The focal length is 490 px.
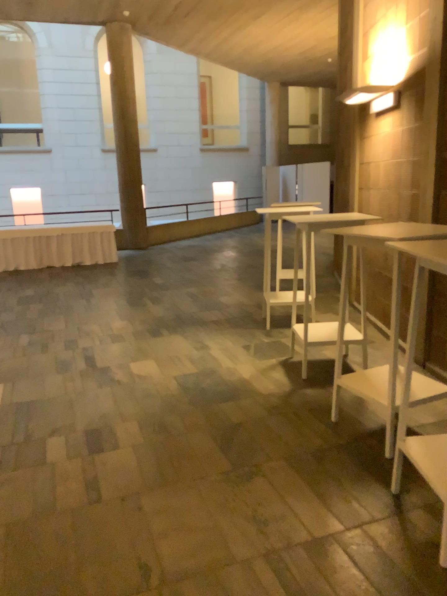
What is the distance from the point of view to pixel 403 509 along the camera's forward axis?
2.16 meters

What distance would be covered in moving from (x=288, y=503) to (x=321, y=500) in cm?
15

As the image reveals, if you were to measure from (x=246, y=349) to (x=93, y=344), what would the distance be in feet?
4.73

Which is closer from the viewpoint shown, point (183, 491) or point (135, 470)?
point (183, 491)

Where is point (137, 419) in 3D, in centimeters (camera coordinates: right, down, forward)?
(-54, 81, 310)

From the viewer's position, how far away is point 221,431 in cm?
293

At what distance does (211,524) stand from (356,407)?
1.17 m

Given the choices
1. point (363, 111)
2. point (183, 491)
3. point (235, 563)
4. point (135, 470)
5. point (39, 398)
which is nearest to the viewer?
point (235, 563)

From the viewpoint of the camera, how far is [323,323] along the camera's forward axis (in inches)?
157

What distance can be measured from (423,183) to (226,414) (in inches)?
87.6

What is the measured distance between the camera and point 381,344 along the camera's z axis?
150 inches

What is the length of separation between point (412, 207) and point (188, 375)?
219 cm

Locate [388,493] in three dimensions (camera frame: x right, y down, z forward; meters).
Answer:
(0.77, 0.94, 2.26)

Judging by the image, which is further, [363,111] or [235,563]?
[363,111]

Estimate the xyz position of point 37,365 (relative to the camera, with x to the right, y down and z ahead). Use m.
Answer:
(-1.55, 0.62, 4.09)

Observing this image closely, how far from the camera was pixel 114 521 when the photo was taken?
7.09ft

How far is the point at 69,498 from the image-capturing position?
2.33 metres

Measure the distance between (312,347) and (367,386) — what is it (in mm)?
999

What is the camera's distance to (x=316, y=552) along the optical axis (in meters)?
1.95

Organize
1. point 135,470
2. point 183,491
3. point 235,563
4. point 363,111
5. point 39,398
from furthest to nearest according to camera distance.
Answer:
point 363,111 > point 39,398 > point 135,470 > point 183,491 > point 235,563

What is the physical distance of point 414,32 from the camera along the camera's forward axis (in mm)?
3469

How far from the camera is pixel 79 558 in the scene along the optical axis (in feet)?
6.41
